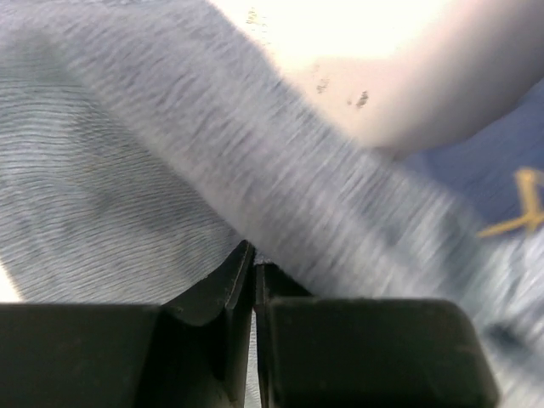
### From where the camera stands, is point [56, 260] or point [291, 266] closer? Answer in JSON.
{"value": "point [291, 266]"}

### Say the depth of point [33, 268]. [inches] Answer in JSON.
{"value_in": 6.1}

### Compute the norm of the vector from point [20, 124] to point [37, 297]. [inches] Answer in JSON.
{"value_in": 3.2}

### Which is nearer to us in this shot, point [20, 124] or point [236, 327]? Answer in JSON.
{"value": "point [236, 327]"}

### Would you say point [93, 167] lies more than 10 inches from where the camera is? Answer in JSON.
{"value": false}

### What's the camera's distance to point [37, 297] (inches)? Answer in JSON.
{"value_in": 6.0}

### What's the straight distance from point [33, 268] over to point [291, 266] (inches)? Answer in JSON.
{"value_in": 5.0}

